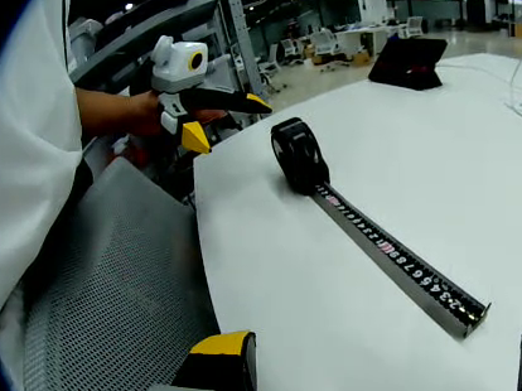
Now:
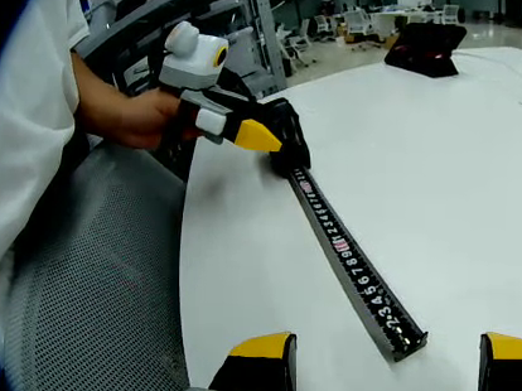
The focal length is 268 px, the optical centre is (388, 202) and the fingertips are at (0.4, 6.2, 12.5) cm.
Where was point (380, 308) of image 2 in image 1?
[440, 294]
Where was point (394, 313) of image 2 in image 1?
[453, 296]
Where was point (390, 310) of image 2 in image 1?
[449, 295]
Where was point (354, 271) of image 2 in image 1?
[407, 267]
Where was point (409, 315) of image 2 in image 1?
[468, 295]
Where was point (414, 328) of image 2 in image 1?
[475, 304]
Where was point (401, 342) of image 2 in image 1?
[468, 319]
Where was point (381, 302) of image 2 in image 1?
[439, 289]
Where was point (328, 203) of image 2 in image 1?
[360, 213]
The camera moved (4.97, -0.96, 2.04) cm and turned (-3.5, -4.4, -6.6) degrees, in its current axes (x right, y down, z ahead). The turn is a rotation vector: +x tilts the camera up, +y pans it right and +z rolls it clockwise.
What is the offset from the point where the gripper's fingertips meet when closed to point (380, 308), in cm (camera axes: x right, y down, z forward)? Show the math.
Match in image 1: (440, 294)
Lens distortion: small
Corrected for the turn = (440, 294) rotated by (3.5, 4.4, 6.6) degrees = (450, 284)
Shift in x = 450 - 380 = 70 px
Pixels from centre = 450 - 388 = 62 px
Depth = (focal length * move right - pixels from centre * move ahead) / shift = (268 * 4.97 - 62 * 2.04) / 70 = (1331.96 - 126.48) / 70 = 1205.48 / 70 = 17.2 cm
Right of the camera: about -0.6 cm
Down from the camera: about 7.1 cm
From the fingertips = (right, down, depth) - fingertips = (-0.6, 7.1, 17.2) - (0.4, 6.2, 12.5) = (-1.0, 0.9, 4.7) cm
Would the fingertips close on that exact spot? no
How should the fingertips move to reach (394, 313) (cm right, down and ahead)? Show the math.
Match in image 1: (453, 296)
Lens distortion: small
Corrected for the turn = (453, 296) rotated by (3.5, 4.4, 6.6) degrees = (463, 288)
Shift in x = 463 - 394 = 69 px
Pixels from centre = 463 - 388 = 75 px
Depth = (focal length * move right - pixels from centre * move ahead) / shift = (268 * 4.97 - 75 * 2.04) / 69 = (1331.96 - 153) / 69 = 1178.96 / 69 = 17.1 cm
Right of the camera: about 0.4 cm
Down from the camera: about 7.5 cm
From the fingertips = (right, down, depth) - fingertips = (0.4, 7.5, 17.1) - (0.4, 6.2, 12.5) = (0.0, 1.3, 4.6) cm
Would the fingertips close on that exact spot? no
